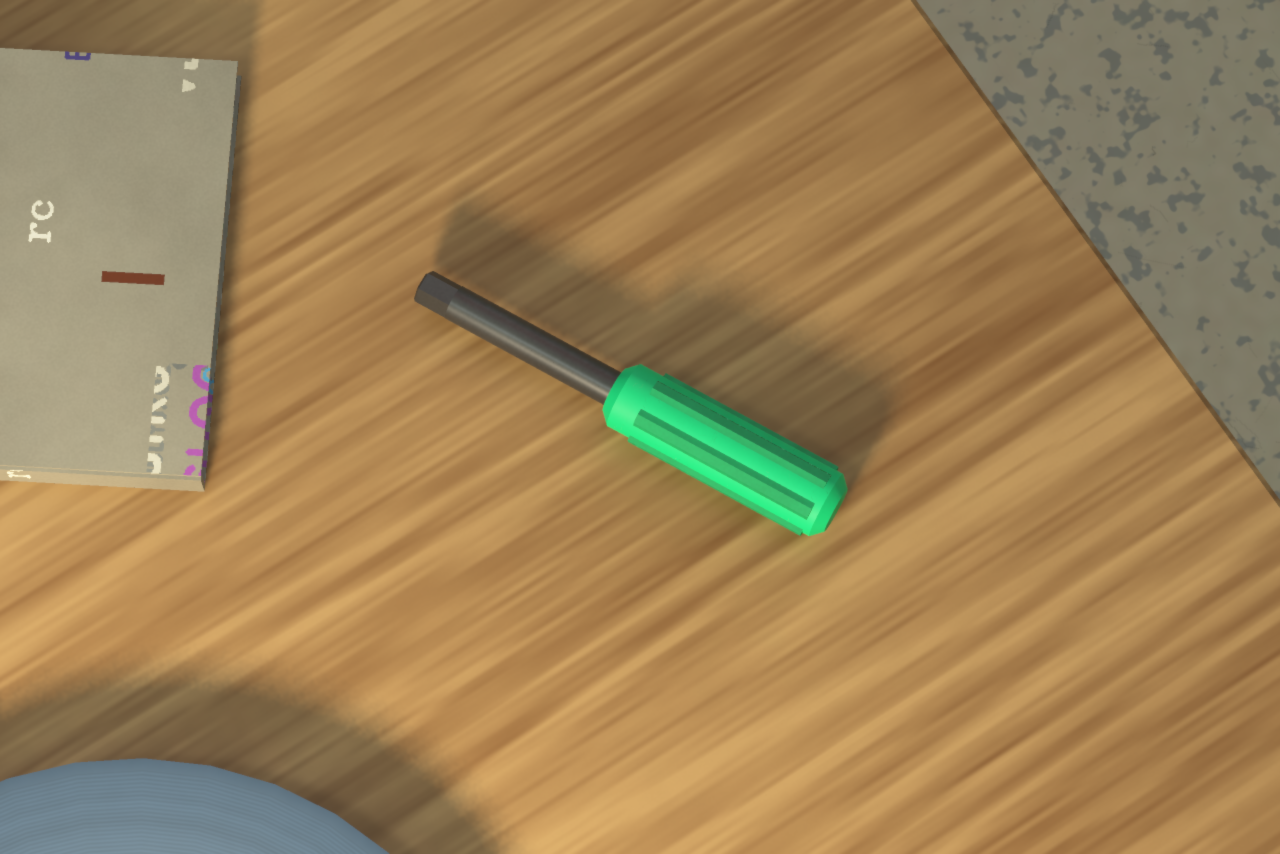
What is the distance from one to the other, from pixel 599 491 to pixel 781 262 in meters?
0.082

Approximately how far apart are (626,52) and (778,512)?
0.142 m

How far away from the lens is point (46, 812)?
3.380ft

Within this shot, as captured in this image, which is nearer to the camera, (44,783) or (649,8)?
(44,783)

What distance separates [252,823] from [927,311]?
0.756ft

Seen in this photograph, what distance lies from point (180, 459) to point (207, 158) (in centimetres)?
8.5

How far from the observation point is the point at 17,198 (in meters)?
1.082

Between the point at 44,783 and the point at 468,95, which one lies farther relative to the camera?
the point at 468,95

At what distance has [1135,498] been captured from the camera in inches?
42.30

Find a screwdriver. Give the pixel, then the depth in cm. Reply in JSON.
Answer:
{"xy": [664, 417], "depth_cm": 105.9}

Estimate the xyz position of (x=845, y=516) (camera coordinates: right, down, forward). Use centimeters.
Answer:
(5.5, 2.4, 107.2)

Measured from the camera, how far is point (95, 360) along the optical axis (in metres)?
1.070

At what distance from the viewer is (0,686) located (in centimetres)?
105.6

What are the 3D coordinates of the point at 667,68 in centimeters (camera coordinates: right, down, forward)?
(0.8, -9.9, 110.8)

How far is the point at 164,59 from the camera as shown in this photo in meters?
1.094

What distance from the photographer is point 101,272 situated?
3.532 feet

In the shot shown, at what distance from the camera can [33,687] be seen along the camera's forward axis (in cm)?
105.6
